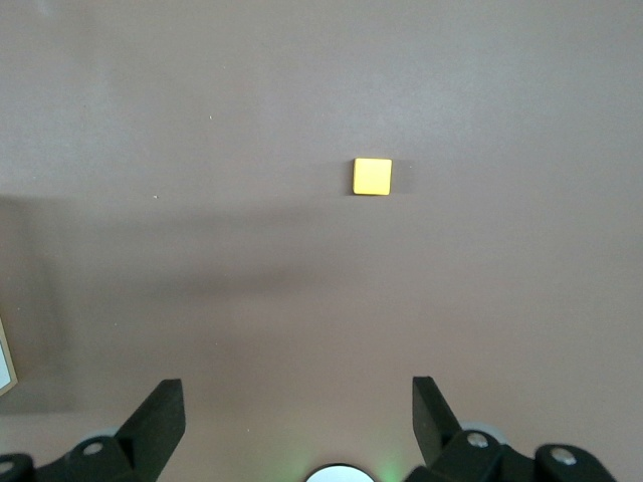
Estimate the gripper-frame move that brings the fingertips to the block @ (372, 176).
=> You'd move 3.3 in right, 4.3 in up and 16.0 in forward.
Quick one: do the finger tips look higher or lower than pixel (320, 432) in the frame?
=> In the frame, the finger tips appear higher than pixel (320, 432).
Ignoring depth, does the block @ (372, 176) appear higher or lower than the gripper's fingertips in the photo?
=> The block @ (372, 176) is higher in the photo.
